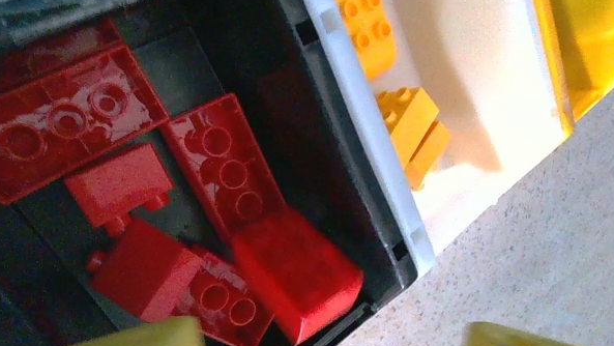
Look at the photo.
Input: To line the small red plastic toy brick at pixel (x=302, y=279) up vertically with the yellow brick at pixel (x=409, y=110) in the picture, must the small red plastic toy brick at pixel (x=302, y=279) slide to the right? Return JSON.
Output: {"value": "yes"}
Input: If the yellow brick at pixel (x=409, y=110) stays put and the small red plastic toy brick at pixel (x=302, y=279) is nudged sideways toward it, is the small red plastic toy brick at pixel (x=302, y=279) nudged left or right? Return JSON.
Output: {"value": "right"}
